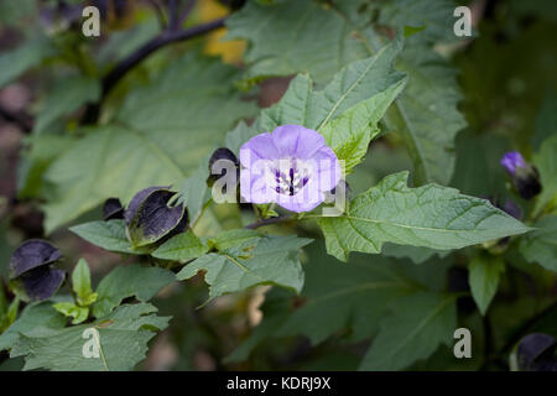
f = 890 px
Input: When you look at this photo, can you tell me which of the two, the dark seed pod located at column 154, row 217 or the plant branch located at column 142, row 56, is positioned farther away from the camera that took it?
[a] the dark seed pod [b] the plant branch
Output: b
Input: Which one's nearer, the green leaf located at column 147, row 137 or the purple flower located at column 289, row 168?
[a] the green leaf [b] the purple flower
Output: b
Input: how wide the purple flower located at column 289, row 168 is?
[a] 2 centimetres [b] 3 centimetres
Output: b
